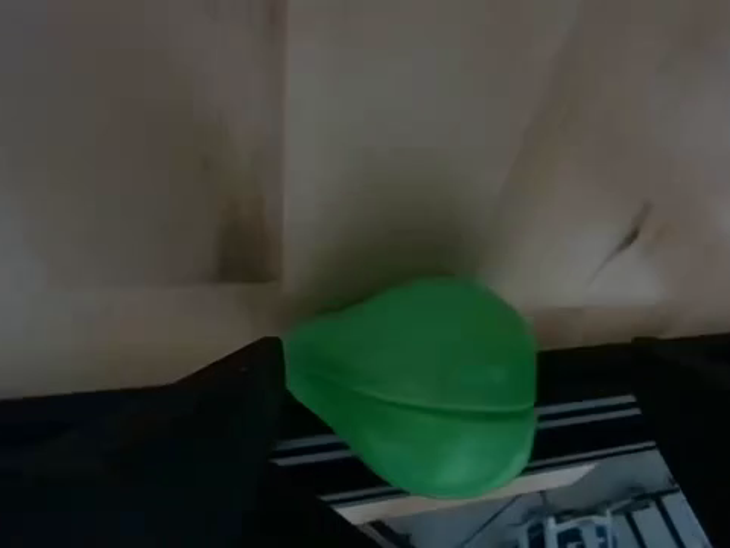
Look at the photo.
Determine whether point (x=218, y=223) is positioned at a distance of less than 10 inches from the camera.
yes
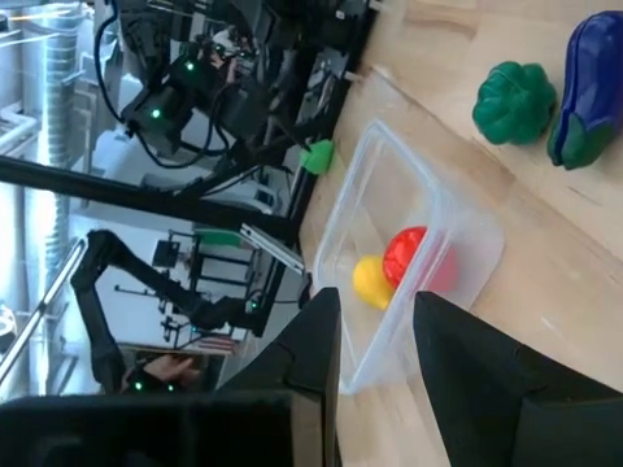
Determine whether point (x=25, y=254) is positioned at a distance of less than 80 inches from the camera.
no
